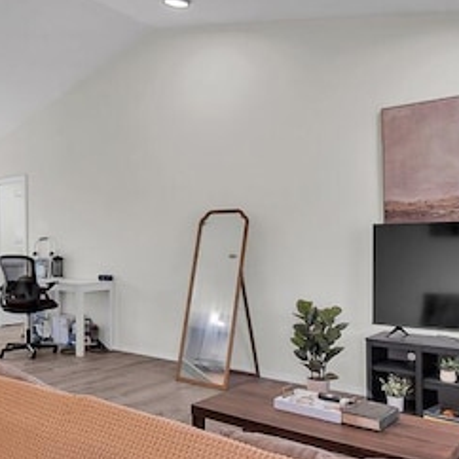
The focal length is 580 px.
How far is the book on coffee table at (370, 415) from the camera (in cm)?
240.6
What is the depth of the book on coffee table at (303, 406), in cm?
254.1
